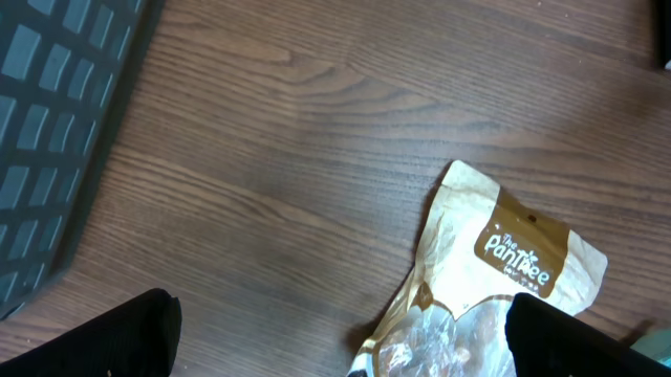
Operator: distance gripper fingertips→the packet? Measure in centimetres. Leave out the unit.
Robot: 20.5
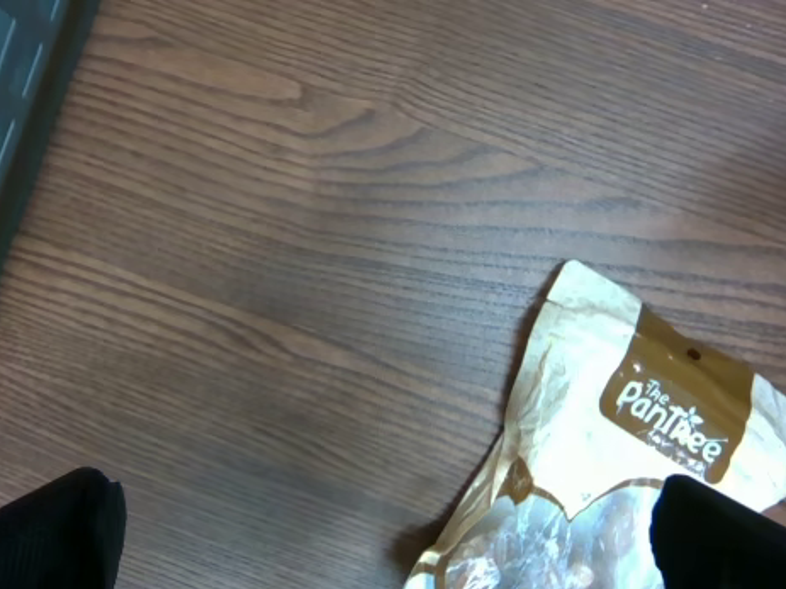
Operator: distance gripper fingertips→the packet? Measure in centimetres. Leave out the unit.
Robot: 20.5
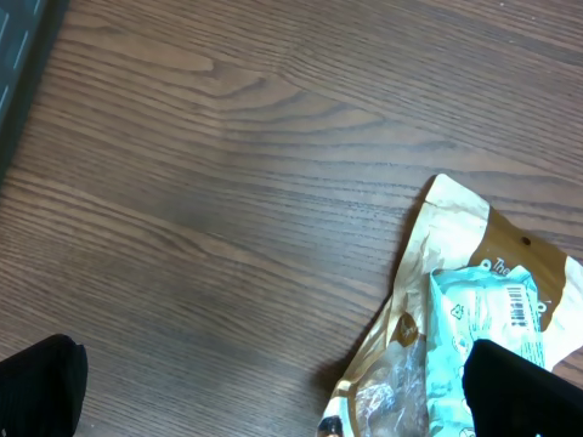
Operator: distance gripper fingertips→the teal packet at [482, 304]? Measure in centimetres. Leave out the unit.
Robot: 19.5
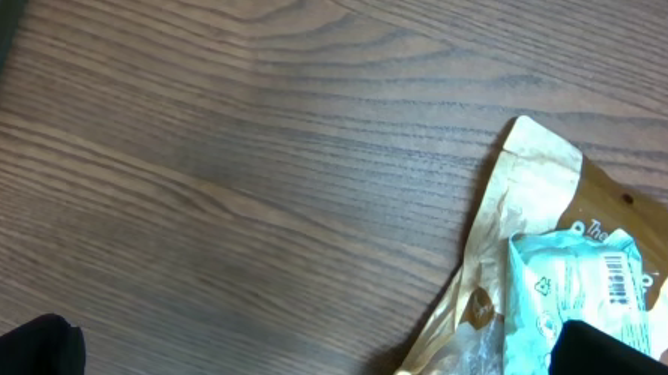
Operator: distance gripper fingertips→the teal packet at [574, 278]? Measure in centimetres. Leave out the unit.
Robot: 19.5
